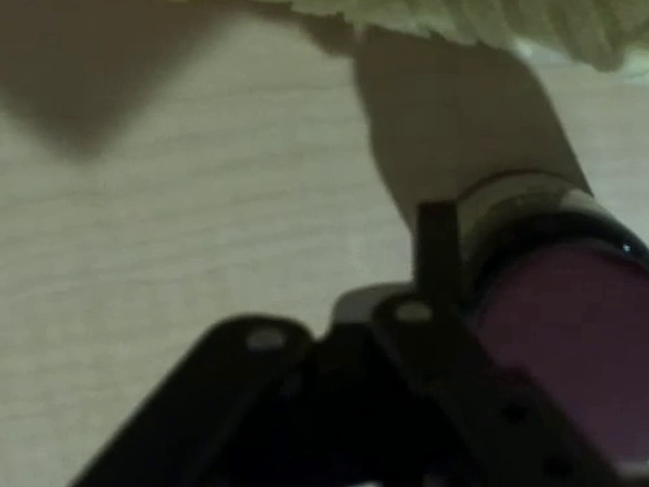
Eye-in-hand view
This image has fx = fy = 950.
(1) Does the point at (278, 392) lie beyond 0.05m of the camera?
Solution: Yes
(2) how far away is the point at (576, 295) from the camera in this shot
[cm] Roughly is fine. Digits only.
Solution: 16
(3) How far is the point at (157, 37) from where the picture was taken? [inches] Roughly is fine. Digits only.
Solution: 10
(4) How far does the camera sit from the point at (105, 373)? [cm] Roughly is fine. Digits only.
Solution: 27
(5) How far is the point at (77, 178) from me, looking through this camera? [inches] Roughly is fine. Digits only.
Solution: 10
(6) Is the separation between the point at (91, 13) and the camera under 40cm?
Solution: Yes
